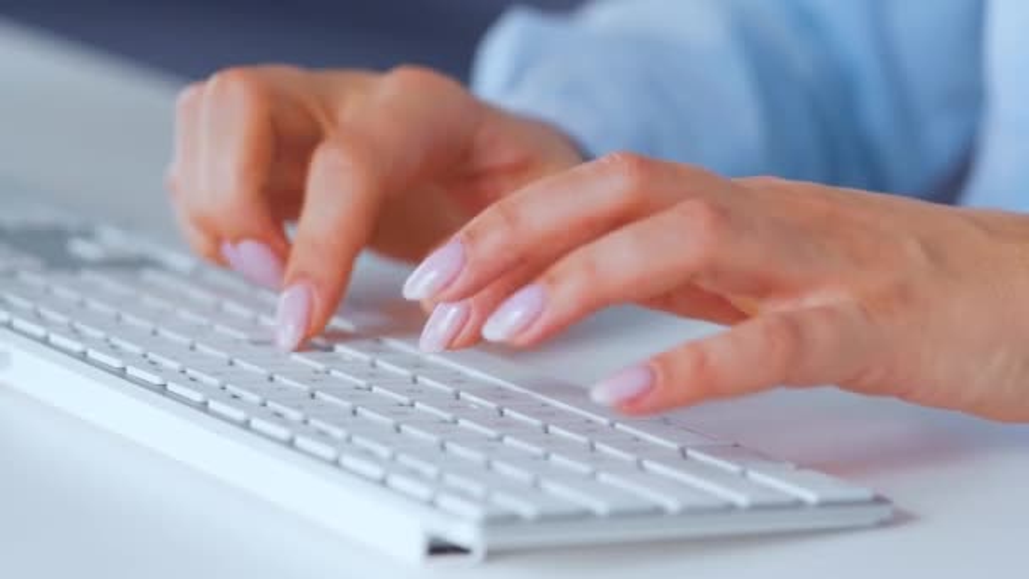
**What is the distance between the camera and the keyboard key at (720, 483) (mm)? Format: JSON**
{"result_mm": 533}

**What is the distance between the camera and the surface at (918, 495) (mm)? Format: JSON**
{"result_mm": 587}

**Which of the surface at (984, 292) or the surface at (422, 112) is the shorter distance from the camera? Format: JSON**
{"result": "surface at (984, 292)"}

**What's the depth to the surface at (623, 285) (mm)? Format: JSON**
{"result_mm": 569}

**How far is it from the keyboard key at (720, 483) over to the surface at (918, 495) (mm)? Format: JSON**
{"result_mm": 75}

